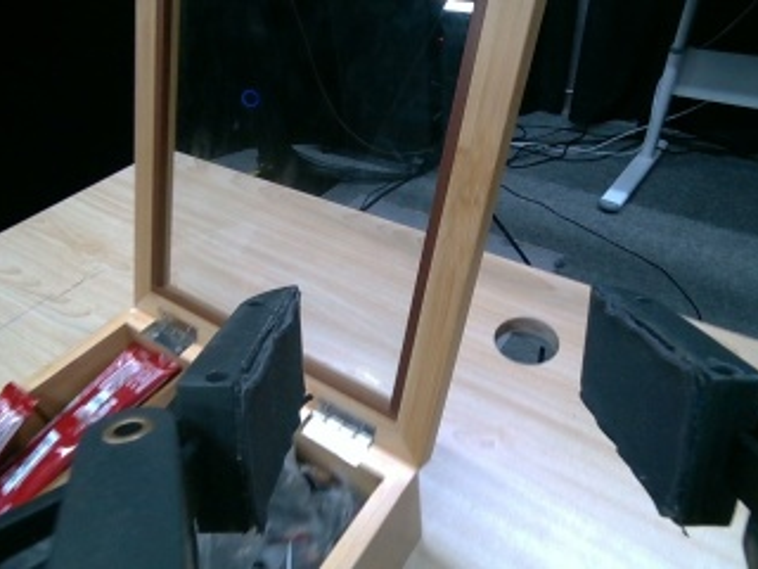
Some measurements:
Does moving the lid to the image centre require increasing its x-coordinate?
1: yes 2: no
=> 1
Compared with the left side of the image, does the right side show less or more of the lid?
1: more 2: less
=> 2
